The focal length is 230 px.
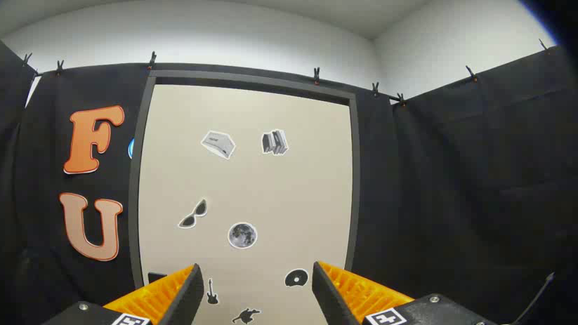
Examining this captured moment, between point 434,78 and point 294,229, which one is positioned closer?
point 294,229

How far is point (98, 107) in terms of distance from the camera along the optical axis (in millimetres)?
650

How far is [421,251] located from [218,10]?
6.183 feet

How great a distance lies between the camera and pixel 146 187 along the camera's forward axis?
11.30 inches

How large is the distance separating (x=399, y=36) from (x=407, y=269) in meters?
1.661

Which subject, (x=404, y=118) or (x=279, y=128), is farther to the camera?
(x=404, y=118)

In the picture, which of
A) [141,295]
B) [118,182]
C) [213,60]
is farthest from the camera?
[213,60]

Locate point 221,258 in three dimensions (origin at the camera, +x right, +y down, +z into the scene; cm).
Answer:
(-9.7, 16.5, 30.5)

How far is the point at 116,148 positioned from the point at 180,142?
1.884 feet

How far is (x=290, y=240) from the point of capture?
0.343 m

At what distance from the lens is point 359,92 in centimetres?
116.6

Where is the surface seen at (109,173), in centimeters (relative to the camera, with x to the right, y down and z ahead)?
(-63.2, 3.7, 63.9)

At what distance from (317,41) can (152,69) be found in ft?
3.487

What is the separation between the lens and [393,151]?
114.4 cm

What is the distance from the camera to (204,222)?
306mm

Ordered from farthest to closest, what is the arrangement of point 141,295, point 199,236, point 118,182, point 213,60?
1. point 213,60
2. point 118,182
3. point 199,236
4. point 141,295

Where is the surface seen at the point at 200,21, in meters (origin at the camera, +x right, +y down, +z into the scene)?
(-0.479, -0.968, 1.039)

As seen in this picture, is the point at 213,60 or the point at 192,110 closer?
the point at 192,110

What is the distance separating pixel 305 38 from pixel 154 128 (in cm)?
135.7

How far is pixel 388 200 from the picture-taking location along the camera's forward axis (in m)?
1.085

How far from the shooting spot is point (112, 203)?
2.032 feet

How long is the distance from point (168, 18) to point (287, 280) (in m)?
1.526

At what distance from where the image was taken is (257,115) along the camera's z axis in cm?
35.5
